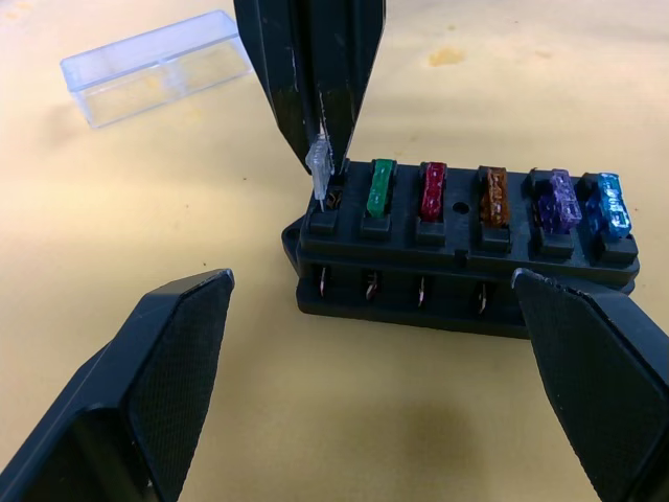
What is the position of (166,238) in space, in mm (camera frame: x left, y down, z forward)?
(63, -4, 155)

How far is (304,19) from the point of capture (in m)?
0.09

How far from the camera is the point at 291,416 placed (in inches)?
4.32

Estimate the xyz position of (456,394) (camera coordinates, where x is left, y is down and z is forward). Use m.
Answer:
(-0.034, 0.040, 0.111)

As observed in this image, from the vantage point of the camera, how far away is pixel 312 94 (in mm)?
105

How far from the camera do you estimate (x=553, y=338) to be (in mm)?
83

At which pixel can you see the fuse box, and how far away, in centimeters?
(466,256), 11.0 centimeters

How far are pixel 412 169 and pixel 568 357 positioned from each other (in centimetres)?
7.2

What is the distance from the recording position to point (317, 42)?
0.308 feet

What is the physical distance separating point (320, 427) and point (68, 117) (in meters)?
0.21

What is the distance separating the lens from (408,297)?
0.12 meters

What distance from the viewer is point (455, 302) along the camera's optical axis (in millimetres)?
121

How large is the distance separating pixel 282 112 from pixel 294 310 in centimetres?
6.1

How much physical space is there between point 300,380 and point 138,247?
0.08 m

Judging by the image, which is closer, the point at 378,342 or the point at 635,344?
the point at 635,344

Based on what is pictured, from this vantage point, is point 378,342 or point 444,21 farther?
point 444,21

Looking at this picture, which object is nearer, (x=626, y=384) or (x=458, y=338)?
(x=626, y=384)

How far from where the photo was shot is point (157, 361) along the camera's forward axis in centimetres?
6.3
